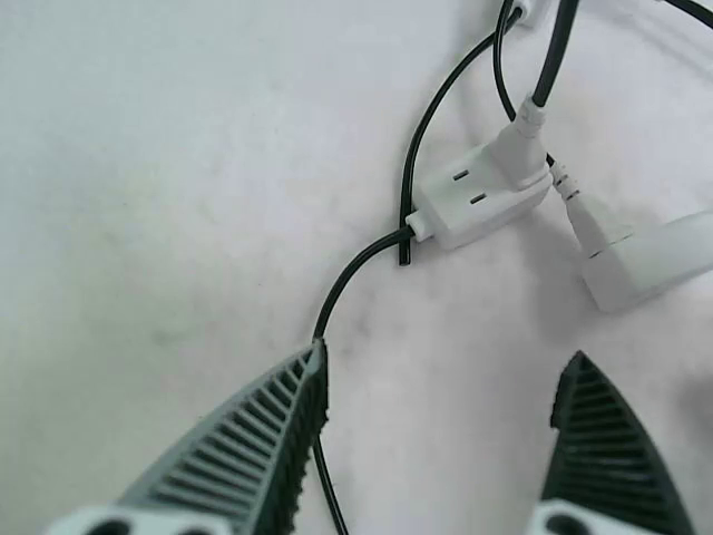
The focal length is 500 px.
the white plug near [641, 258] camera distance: 17 cm
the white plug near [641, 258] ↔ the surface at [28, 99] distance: 27 cm
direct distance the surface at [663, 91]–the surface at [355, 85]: 13 cm
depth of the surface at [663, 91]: 22 cm
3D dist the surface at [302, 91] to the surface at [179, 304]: 11 cm
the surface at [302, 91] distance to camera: 23 cm
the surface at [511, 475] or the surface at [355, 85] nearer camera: the surface at [511, 475]
